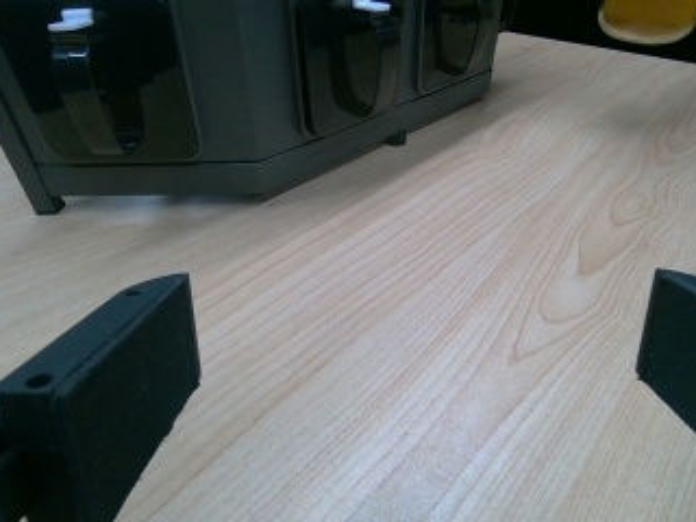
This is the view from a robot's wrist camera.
| the dark angular tray at (233,98) depth value | 0.250 meters |
| farther of pixel (31,159) and pixel (690,366) | pixel (31,159) |
| pixel (331,103) → the dark angular tray at (233,98) length | 0.062 meters |
| distant one of pixel (270,214), pixel (85,77) | pixel (270,214) |
| lens-to-pixel (433,22) distance | 0.326 meters |
| proximity winner pixel (262,290) vs pixel (331,103) | pixel (262,290) |
